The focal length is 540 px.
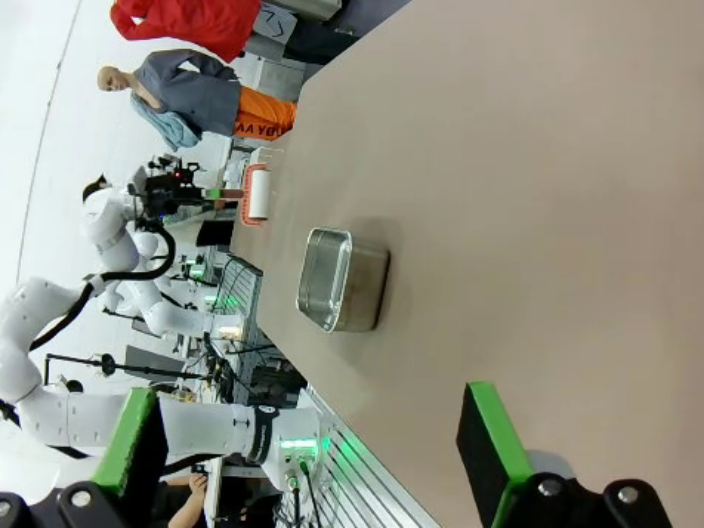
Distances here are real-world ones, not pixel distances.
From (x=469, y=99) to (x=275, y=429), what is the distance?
0.801m

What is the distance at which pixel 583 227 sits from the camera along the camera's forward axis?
0.365 metres

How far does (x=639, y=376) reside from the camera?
0.295 meters

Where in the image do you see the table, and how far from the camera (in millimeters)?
(586,160), 371 millimeters

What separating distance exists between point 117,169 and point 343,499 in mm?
3827

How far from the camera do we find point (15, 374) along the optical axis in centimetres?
85.2

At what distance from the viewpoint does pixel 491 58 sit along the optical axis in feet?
1.673

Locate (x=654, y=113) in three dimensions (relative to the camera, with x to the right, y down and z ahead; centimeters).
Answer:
(20.4, -10.0, 31.2)

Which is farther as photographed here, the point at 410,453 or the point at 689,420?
the point at 410,453

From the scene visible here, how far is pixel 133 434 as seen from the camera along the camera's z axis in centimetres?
13.1

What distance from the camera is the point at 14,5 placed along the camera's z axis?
11.395ft

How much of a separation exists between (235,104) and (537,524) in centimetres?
325.3

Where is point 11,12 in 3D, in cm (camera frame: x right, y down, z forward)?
(-280.4, -209.6, 347.5)

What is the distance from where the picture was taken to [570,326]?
0.362m

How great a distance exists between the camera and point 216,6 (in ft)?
9.392

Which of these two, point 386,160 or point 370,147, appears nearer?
point 386,160

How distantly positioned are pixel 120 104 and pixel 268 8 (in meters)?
1.698

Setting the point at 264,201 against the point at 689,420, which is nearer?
the point at 689,420

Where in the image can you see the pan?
(342, 278)
